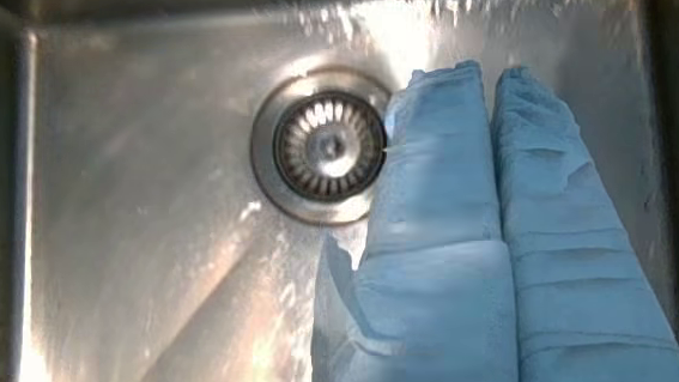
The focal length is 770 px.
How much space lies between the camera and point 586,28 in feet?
1.863

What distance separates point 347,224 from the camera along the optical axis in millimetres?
592

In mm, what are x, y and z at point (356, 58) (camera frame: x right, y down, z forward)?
(14, -106, 609)

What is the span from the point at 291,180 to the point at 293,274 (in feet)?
0.239

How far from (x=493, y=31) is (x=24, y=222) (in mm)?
400

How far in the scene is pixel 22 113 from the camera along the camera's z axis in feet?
2.118

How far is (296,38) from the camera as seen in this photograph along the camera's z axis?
62.0 cm

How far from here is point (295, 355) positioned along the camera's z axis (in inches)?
23.26

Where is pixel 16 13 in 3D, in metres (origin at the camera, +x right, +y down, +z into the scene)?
(-0.252, -0.140, 0.620)

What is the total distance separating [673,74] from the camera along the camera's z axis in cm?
49.7

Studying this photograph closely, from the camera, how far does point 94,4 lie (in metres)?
0.603

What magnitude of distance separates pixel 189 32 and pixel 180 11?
2.0cm

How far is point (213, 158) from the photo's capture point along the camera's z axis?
624 millimetres

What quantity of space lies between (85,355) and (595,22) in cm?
46.7

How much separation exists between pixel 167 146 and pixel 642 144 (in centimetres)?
36.8

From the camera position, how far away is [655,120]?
54.3 centimetres

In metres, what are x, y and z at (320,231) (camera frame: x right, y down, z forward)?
(-0.013, 0.031, 0.601)

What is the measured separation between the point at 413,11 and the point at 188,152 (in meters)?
0.211
